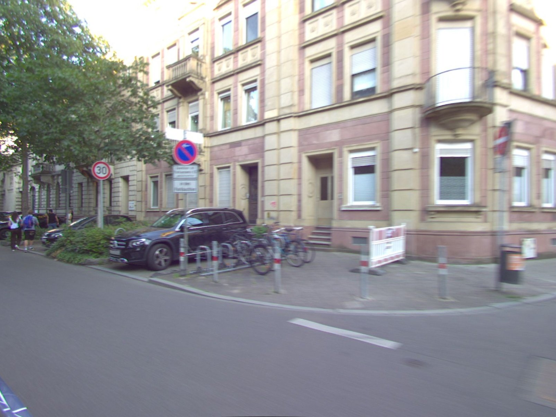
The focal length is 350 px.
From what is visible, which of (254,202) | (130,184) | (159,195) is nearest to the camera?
(254,202)

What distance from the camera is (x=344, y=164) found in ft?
39.6

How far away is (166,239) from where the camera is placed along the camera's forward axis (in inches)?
370

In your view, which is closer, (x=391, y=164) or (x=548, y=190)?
(x=391, y=164)

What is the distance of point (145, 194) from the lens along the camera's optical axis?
2070 cm

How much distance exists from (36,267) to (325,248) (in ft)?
29.7

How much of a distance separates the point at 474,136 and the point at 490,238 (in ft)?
9.40

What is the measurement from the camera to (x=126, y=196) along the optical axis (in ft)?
75.4

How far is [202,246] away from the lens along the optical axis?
26.8 ft

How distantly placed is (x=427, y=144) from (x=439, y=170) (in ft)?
2.67

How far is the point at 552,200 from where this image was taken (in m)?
12.4

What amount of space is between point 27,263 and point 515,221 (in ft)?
50.5

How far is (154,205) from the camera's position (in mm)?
20832

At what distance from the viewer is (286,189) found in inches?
532

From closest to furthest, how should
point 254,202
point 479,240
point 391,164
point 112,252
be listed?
1. point 112,252
2. point 479,240
3. point 391,164
4. point 254,202

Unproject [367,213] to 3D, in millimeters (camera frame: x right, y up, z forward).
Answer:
(2943, -159, 11531)

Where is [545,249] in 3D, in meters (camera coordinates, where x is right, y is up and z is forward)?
(8.60, -1.28, 11.49)

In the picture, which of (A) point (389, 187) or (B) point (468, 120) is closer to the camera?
(B) point (468, 120)

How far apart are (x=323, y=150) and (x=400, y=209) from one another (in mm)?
3532

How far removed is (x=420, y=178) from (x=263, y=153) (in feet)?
21.3

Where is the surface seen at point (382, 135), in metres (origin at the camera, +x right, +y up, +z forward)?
(3.35, 2.28, 11.20)

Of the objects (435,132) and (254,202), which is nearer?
(435,132)

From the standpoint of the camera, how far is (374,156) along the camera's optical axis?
11.6 metres
